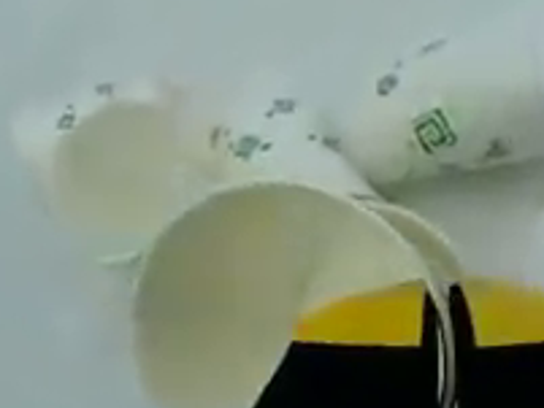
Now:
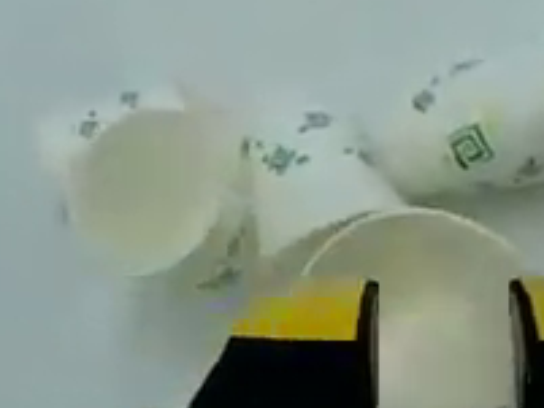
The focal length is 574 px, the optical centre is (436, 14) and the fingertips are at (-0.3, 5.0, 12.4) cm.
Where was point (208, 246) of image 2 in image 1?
[176, 235]
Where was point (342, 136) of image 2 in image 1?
[306, 122]
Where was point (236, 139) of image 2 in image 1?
[206, 127]
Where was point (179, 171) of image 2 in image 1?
[151, 161]
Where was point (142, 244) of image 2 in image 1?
[115, 234]
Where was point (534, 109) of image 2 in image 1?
[503, 90]
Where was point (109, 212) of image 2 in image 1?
[85, 203]
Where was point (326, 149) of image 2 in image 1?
[290, 136]
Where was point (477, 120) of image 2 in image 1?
[439, 104]
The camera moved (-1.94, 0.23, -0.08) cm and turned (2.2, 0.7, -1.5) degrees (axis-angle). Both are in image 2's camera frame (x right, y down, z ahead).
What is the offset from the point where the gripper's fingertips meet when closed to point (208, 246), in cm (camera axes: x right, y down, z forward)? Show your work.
Match in image 1: (176, 235)
Lens distortion: too large to triangulate
Depth by eye ~ 18.8 cm
Right of the camera ~ -8.5 cm
Down from the camera ~ 8.6 cm
Offset = (right, down, depth) - fingertips = (-8.5, 8.6, 18.8) - (-0.3, 5.0, 12.4) = (-8.2, 3.6, 6.4) cm
Would closing now pinch that exact spot? no
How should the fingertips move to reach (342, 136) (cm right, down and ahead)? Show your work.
Match in image 1: (306, 122)
Lens distortion: small
Without the rotation = (306, 122) rotated by (-2.2, -0.7, 1.5) degrees = (294, 142)
Parallax in x = 294 - 342 = -48 px
Pixels from centre = 294 - 436 = -142 px
Depth = (focal length * move right - pixels from centre * move ahead) / parallax = (574 * (-1.94) - (-142) * (-0.08)) / (-48) = (-1113.56 - 11.36) / (-48) = -1124.92 / (-48) = 23.4 cm
Right of the camera ~ -3.9 cm
Down from the camera ~ 5.1 cm
Offset = (right, down, depth) - fingertips = (-3.9, 5.1, 23.4) - (-0.3, 5.0, 12.4) = (-3.6, 0.1, 11.0) cm
Would closing now pinch that exact spot? no
